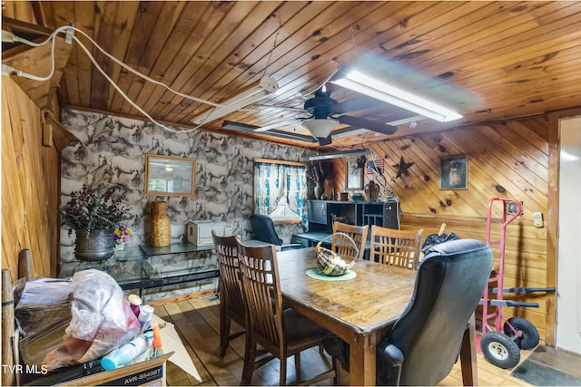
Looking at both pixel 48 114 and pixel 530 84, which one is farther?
pixel 530 84

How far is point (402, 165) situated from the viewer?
12.7ft

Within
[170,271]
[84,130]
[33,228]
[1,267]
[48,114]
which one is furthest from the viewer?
[170,271]

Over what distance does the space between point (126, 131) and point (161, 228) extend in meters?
1.18

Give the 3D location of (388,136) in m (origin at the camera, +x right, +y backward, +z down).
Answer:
(1.34, -3.87, -0.79)

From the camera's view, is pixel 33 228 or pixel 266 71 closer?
pixel 33 228

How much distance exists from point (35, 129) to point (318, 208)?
3.80 metres

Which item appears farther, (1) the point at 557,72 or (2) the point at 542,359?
(2) the point at 542,359

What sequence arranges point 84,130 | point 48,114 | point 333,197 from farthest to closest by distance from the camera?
point 333,197, point 84,130, point 48,114

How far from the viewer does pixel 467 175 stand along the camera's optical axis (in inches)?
127

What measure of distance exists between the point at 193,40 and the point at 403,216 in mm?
3281

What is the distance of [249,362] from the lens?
1.89 metres

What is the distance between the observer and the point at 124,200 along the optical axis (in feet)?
10.6

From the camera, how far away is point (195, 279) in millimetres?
3311

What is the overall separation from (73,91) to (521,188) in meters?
4.33

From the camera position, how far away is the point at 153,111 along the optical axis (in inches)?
116

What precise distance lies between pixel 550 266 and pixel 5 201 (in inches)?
152

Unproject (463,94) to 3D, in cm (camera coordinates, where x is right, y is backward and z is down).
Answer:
(142, -231, -81)

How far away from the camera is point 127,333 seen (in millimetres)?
925

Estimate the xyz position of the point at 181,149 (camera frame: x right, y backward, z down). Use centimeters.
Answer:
(-139, -357, -56)

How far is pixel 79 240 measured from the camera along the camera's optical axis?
2326mm

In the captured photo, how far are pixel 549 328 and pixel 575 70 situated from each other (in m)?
2.29

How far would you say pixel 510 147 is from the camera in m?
2.92
